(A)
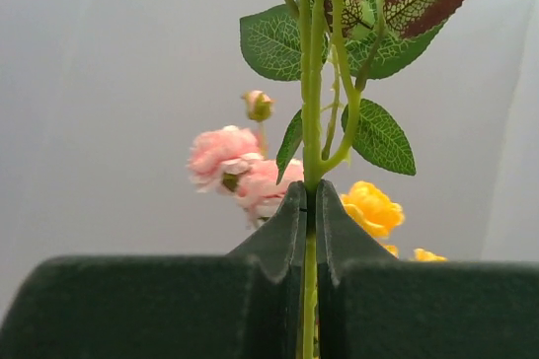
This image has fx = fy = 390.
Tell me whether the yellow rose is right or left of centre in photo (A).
right

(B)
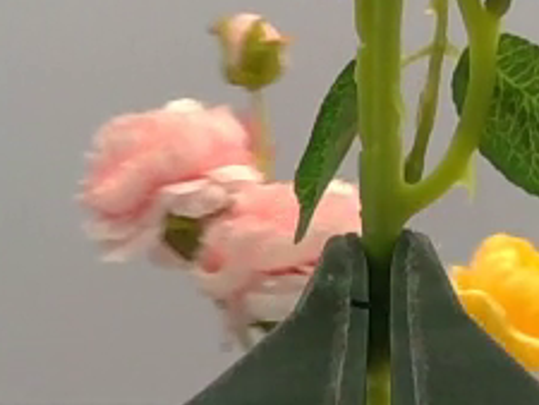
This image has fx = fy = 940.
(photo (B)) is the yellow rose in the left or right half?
right

